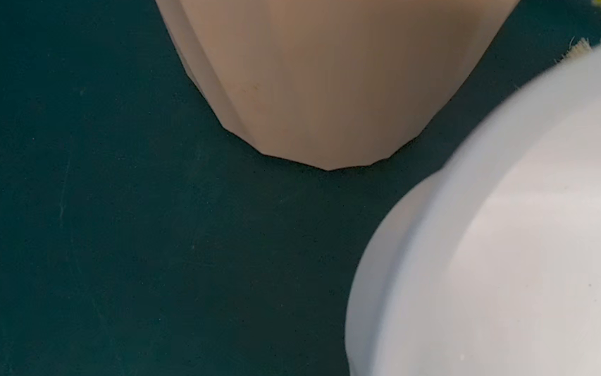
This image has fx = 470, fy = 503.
Question: Say how far the surface at (33, 233) is from the surface at (392, 136).
Answer: 6.8 inches

Question: Say how far the surface at (225, 273) is from the surface at (105, 360).
Answer: 2.4 inches

Question: Say how far the surface at (204, 227) is from the surface at (113, 123).
Answer: 2.7 inches

Question: From where this photo was taken, how far away is the surface at (113, 123)?
Answer: 10.4 inches

Question: I want to know how far the surface at (225, 273) is from the camera.
Answer: 9.3 inches

Question: How much distance separates the camera from the surface at (392, 136)?
Answer: 9.4 inches

